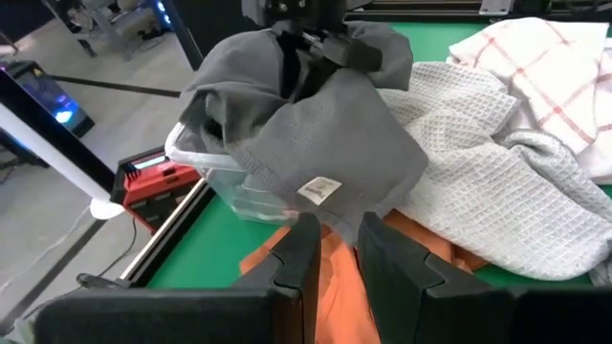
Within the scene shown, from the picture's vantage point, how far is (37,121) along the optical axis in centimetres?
131.5

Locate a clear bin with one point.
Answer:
(224, 182)

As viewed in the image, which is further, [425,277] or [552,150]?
[552,150]

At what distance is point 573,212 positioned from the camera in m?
0.288

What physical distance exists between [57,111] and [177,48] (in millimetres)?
1190

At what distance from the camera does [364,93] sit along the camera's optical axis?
0.277 metres

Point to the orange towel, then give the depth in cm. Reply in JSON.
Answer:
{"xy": [336, 272], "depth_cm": 31.7}

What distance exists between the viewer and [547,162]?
1.035ft

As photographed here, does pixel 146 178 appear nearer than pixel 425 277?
No

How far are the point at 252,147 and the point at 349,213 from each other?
0.099 m

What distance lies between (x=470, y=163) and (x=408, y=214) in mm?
86

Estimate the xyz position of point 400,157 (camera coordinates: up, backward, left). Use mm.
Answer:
(15, -264, -78)

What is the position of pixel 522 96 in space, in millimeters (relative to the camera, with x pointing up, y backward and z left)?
(91, -354, -247)

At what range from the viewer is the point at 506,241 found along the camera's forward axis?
11.21 inches

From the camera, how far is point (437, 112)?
36.7 cm

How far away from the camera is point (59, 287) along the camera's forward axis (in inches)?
56.03

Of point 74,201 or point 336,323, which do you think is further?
point 74,201

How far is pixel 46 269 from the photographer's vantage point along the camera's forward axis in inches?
59.26

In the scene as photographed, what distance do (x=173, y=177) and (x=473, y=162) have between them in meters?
1.129
